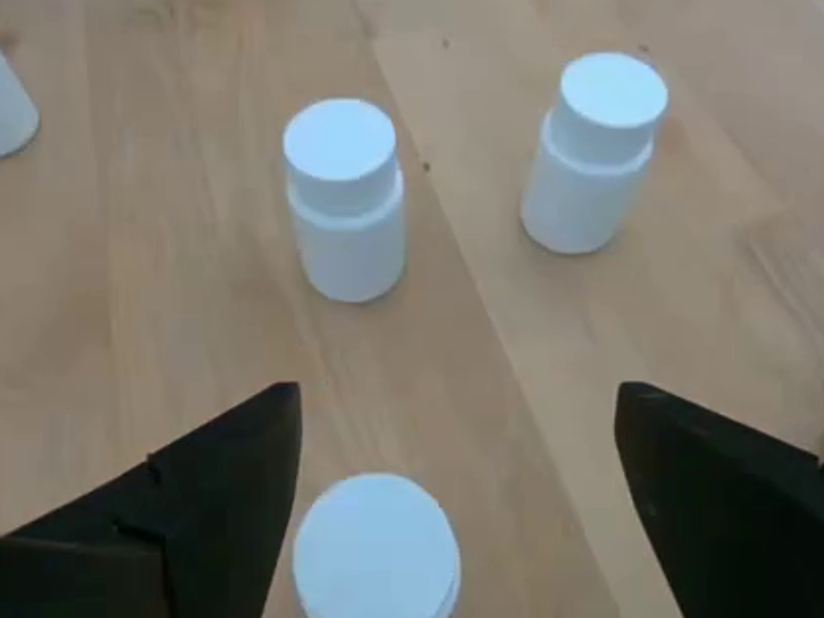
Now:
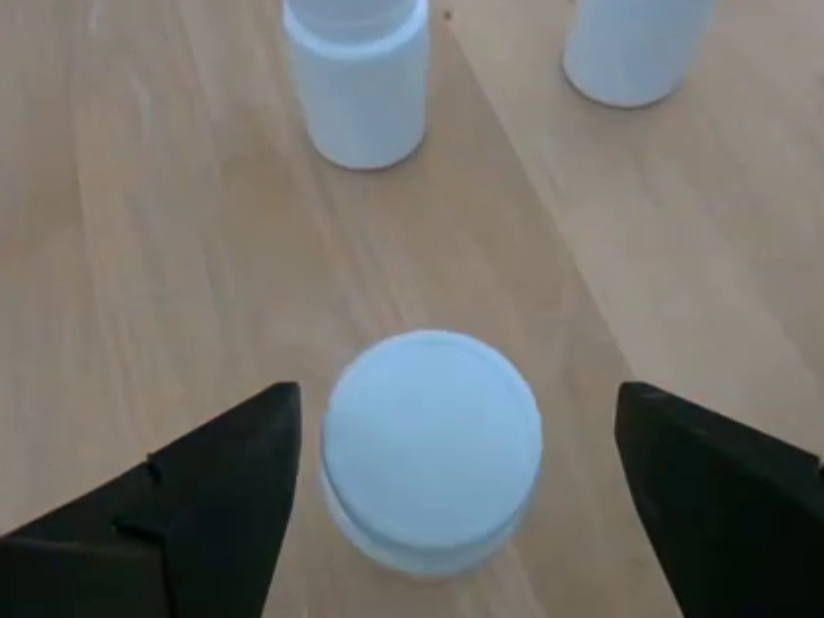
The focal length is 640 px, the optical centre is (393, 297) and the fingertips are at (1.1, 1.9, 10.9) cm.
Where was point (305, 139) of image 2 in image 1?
[301, 272]
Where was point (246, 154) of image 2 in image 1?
[251, 279]
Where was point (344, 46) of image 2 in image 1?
[336, 219]
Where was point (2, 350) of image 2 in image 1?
[41, 450]
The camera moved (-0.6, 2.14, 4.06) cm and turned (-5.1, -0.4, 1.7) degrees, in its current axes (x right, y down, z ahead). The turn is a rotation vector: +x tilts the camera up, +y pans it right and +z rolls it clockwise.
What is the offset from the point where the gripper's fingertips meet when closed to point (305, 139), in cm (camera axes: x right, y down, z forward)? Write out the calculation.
Same point in image 1: (301, 272)
Lens distortion: small
Without the rotation = (301, 272) rotated by (5.1, 0.4, -1.7) degrees = (303, 217)
Parallax in y = 217 − 139 = 78 px
Pixels from centre = 217 − 297 = -80 px
Depth = (focal length × move down − pixels from centre × move ahead) / parallax = (640 × 2.14 − (-80) × 4.06) / 78 = (1369.6 − (-324.8)) / 78 = 1694.4 / 78 = 21.7 cm
Right of the camera = (x − centre x) × depth / focal length = (305 − 393) × 21.7 / 640 = -3.0 cm
Down from the camera = (y − centre y) × depth / focal length = (139 − 297) × 21.7 / 640 = -5.4 cm
From the fingertips = (right, down, depth) − fingertips = (-3.0, -5.4, 21.7) − (1.1, 1.9, 10.9) = (-4.1, -7.3, 10.8) cm
If I closed now, would that point be between the fingertips? no
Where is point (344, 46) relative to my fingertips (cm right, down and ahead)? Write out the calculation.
Same point in image 1: (336, 219)
Lens distortion: small
Without the rotation = (336, 219) rotated by (5.1, 0.4, -1.7) degrees = (337, 162)
Parallax in y = 162 − 46 = 116 px
Pixels from centre = 162 − 297 = -135 px
Depth = (focal length × move down − pixels from centre × move ahead) / parallax = (640 × 2.14 − (-135) × 4.06) / 116 = (1369.6 − (-548.1)) / 116 = 1917.7 / 116 = 16.5 cm
Right of the camera = (x − centre x) × depth / focal length = (344 − 393) × 16.5 / 640 = -1.3 cm
Down from the camera = (y − centre y) × depth / focal length = (46 − 297) × 16.5 / 640 = -6.5 cm
From the fingertips = (right, down, depth) − fingertips = (-1.3, -6.5, 16.5) − (1.1, 1.9, 10.9) = (-2.4, -8.4, 5.6) cm
If I closed now, would that point be between the fingertips? no
